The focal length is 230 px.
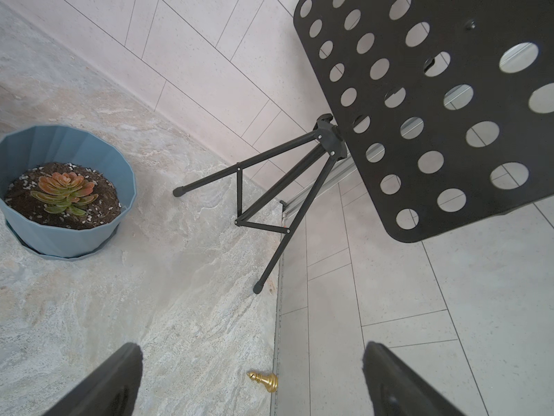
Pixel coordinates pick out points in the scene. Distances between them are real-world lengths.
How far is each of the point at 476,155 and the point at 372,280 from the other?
27.2 cm

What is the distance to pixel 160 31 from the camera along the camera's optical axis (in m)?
0.465

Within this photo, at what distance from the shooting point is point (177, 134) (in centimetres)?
57.5

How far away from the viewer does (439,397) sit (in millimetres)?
68

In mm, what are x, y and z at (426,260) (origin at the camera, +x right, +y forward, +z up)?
(238, 402, -81)

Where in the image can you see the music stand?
(433, 108)

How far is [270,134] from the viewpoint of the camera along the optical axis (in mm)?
618

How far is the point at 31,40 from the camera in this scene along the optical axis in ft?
1.407

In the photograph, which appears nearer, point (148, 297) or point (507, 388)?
point (507, 388)

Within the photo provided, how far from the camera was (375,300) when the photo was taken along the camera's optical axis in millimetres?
433

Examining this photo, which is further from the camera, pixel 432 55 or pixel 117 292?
pixel 117 292

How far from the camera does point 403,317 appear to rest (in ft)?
1.267

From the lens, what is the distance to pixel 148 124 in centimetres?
52.7

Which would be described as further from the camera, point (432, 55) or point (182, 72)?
point (182, 72)

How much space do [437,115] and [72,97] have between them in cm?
60.8

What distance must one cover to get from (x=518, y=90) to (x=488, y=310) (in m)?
0.237

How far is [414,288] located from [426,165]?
0.209 meters

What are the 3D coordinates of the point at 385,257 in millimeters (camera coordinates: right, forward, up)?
(201, 461, -89)
